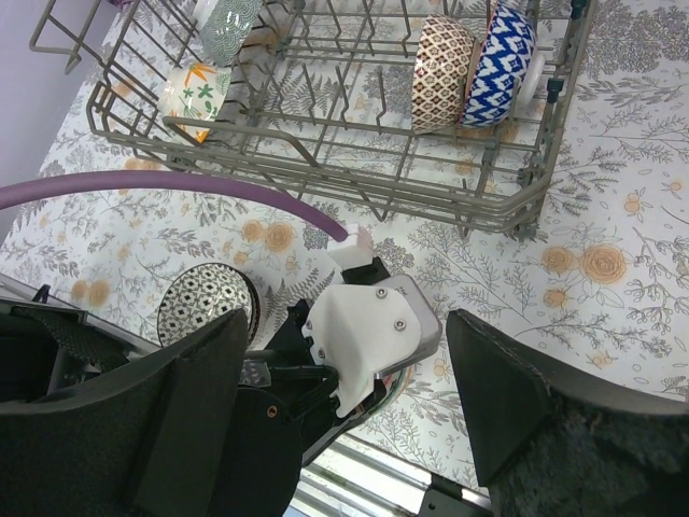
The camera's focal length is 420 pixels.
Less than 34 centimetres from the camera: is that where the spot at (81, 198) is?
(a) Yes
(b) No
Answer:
b
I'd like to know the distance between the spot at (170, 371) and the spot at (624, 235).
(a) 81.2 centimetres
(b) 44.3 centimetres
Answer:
b
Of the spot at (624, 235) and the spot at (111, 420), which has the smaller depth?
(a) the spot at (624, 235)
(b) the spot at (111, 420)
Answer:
b
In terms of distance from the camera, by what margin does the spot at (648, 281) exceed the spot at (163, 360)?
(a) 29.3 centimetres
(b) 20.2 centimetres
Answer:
a
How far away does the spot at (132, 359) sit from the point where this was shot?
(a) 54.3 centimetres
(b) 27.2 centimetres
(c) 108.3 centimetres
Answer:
a
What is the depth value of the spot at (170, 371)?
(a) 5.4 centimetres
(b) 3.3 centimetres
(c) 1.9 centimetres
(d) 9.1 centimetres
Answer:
d
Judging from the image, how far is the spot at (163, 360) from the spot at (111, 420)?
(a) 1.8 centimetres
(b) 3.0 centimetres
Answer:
b
